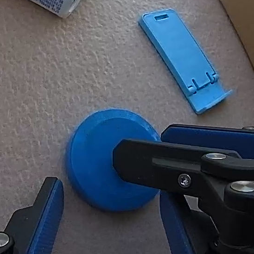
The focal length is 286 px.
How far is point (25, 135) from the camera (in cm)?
12.9
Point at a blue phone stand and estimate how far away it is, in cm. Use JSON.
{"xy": [184, 59], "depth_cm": 18.4}
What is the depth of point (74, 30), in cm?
16.3
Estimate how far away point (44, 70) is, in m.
0.146
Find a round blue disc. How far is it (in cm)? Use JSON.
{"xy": [96, 165], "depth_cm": 12.4}
